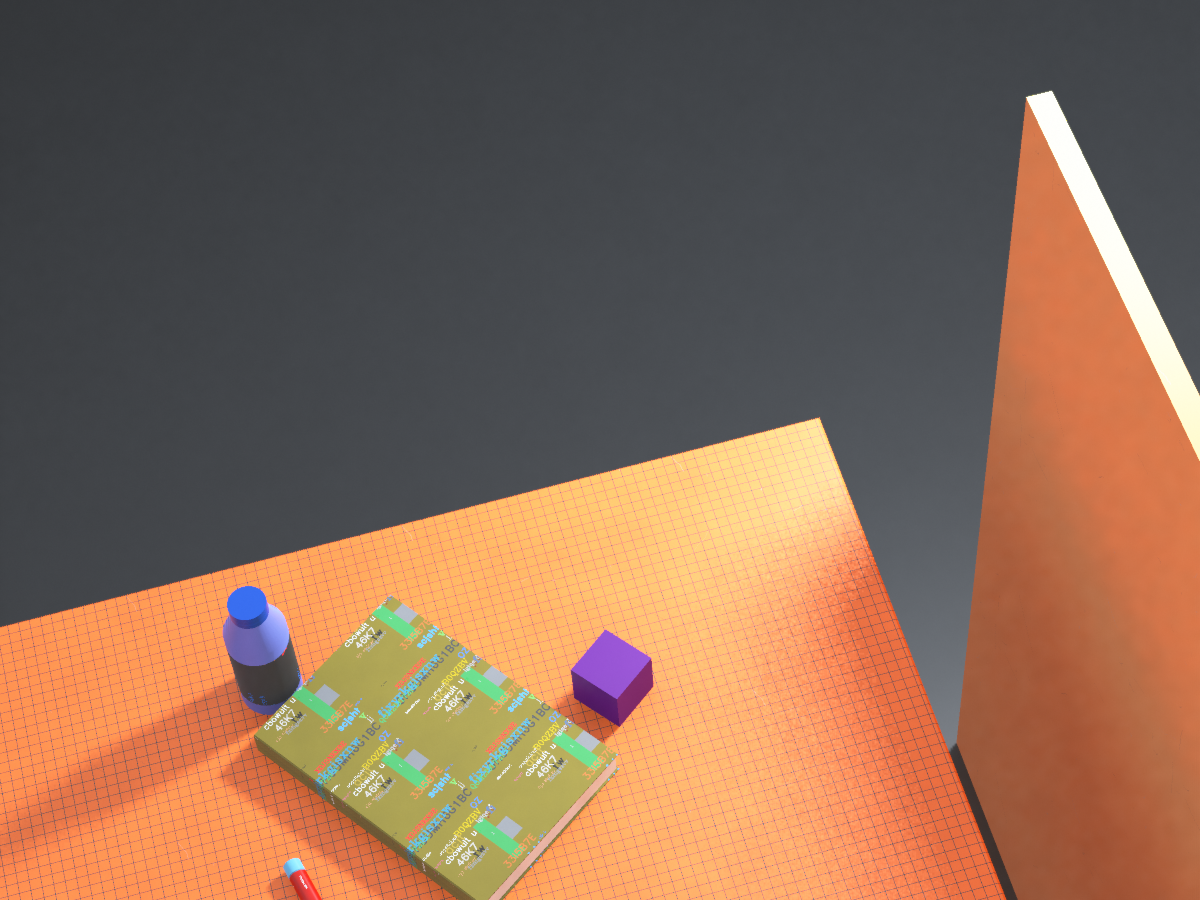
Query: What's the distance from my viewpoint to the bottle at (260, 651)? Roughly is fine.
Result: ~2.2m.
Query: Depth comparison between the spot at pixel (399, 516) and the cube at (612, 678): which is farther?
Result: The spot at pixel (399, 516).
Query: Where along the depth axis is the spot at pixel (340, 701), counting from the camera? Roughly is fine.
Result: ~2.2m.
Query: Say the depth of the book at (437, 754). Roughly is fine.
Result: ~2.2m.
Query: Give the 3D distance separating the cube at (612, 678) and the bottle at (260, 651). Roughly is fine.
Result: ~0.3m.
Query: Let me know the depth of the spot at pixel (301, 889). Roughly is fine.
Result: ~2.1m.
Query: Compare the depth of the spot at pixel (575, 781) and the spot at pixel (47, 50). Which is farther?
Result: The spot at pixel (47, 50).
Query: Which is at less depth: the spot at pixel (739, 631) or the spot at pixel (833, 227)?
Result: The spot at pixel (739, 631).
